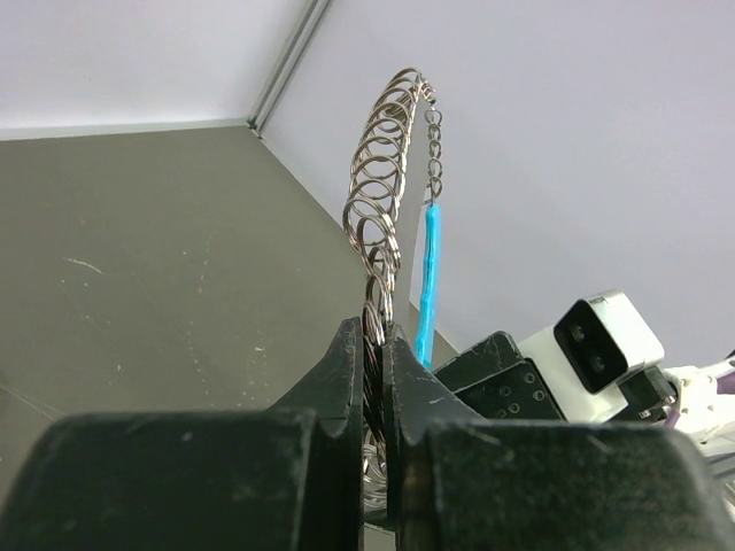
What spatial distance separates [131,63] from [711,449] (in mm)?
829

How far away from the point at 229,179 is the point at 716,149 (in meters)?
0.708

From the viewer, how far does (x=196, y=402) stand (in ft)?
1.566

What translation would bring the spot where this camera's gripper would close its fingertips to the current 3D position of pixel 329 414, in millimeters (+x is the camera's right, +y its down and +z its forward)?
(-8, 4, -74)

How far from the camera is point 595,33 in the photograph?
0.607 m

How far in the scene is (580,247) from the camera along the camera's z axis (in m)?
0.699

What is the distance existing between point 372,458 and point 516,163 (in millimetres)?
673

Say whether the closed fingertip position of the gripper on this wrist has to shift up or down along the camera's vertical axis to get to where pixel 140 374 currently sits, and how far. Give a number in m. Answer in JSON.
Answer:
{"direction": "down", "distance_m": 0.083}

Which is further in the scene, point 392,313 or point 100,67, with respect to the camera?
point 100,67

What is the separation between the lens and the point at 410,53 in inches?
29.08

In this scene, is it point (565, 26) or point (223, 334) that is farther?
point (565, 26)

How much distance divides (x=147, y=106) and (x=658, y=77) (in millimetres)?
747

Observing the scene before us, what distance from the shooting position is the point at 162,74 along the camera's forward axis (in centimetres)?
68.1

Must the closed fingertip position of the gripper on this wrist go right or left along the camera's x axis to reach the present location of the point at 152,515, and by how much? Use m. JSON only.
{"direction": "left", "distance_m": 0.016}

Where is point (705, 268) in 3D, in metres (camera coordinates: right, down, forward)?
(0.471, -0.012, 0.628)

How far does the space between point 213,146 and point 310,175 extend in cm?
19.8

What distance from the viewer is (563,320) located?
0.236 meters

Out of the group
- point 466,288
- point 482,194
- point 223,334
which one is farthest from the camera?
point 466,288

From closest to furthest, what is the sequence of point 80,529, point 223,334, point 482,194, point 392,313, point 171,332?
point 80,529
point 392,313
point 171,332
point 223,334
point 482,194

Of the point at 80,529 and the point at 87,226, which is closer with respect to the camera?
the point at 80,529

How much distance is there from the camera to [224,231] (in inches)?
26.11

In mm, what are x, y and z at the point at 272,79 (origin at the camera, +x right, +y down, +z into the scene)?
(-198, -386, 876)

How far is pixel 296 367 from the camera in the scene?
0.583 m

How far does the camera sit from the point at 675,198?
24.39 inches

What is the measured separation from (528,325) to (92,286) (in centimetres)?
65.4

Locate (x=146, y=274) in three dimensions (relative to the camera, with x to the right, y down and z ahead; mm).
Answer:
(-275, -2, 541)

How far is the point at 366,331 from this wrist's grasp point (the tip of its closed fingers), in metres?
0.018
